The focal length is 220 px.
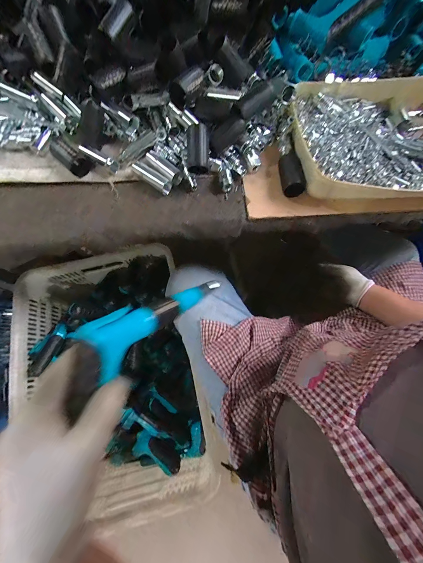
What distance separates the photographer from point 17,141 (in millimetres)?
391

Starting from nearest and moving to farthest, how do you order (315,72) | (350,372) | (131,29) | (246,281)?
(350,372), (131,29), (315,72), (246,281)

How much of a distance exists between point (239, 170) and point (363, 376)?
33.6 centimetres

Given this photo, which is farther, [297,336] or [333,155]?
[297,336]

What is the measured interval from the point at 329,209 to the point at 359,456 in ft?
1.065

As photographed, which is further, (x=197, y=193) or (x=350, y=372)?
(x=197, y=193)

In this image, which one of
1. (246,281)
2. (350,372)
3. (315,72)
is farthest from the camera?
(246,281)

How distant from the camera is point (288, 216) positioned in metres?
0.357

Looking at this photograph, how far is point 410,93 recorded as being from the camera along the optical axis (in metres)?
0.407

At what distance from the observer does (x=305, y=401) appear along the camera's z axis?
22.0cm

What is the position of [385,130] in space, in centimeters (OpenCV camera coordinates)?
(30.5, -26.4, 39.2)

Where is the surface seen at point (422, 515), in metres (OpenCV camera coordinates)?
(0.108, 0.120, 0.113)

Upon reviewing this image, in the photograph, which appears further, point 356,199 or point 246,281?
point 246,281

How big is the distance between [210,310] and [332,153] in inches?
13.05

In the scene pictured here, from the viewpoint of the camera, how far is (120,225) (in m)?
0.354

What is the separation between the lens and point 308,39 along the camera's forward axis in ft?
1.236

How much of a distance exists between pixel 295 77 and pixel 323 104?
6.9 centimetres

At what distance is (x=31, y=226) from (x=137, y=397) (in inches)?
19.28

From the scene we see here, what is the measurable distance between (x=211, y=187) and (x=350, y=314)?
390mm

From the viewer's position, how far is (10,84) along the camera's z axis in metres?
0.402

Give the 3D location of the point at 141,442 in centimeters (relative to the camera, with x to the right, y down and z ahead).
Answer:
(-19.3, 44.7, 61.0)

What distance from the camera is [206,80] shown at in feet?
1.189

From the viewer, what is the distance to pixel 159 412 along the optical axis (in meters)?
0.618
